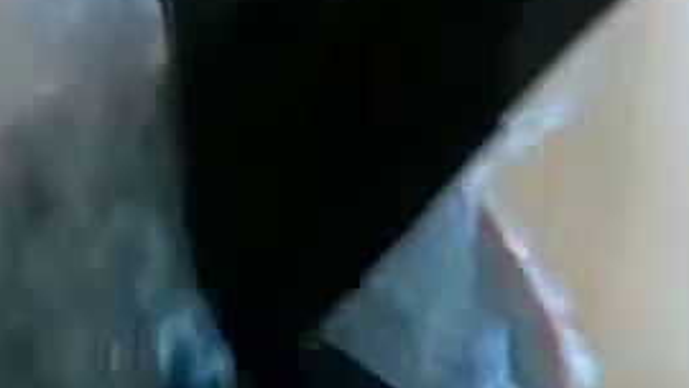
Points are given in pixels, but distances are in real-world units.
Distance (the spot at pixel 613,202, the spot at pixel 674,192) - 1.6 centimeters.
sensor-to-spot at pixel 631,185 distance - 20.1 centimeters.
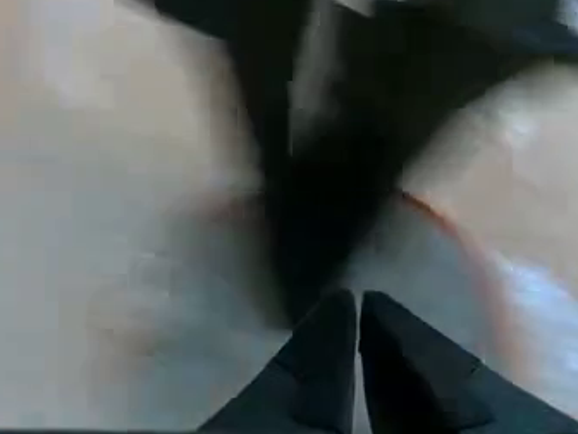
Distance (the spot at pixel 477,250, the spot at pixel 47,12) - 19.0 centimeters.
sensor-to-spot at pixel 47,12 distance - 22.2 centimeters.
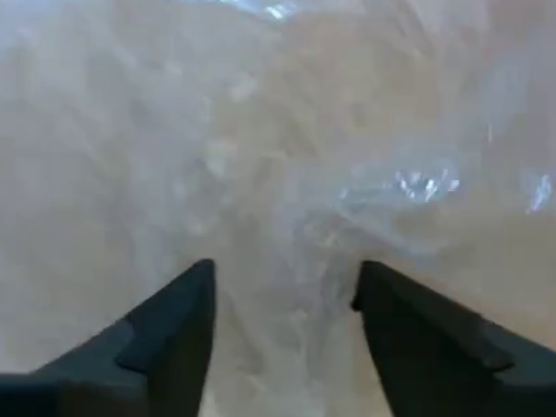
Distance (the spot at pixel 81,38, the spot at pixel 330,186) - 8.4 centimeters.
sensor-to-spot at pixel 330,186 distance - 11.3 centimeters.
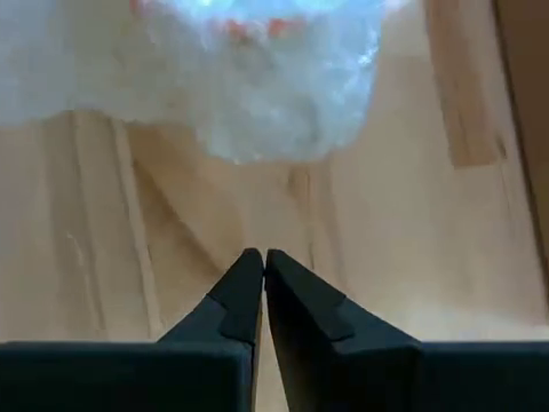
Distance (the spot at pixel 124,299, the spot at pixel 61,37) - 11.1 centimeters.
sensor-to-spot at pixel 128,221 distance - 15.1 centimeters.
